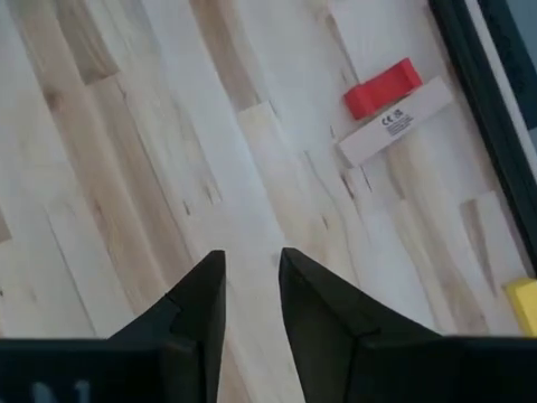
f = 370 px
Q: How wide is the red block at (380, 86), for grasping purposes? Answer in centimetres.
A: 3.1 centimetres
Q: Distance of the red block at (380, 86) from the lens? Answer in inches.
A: 14.1 inches
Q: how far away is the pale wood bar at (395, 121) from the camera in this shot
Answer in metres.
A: 0.362 metres
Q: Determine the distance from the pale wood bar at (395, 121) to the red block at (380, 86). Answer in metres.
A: 0.037 metres
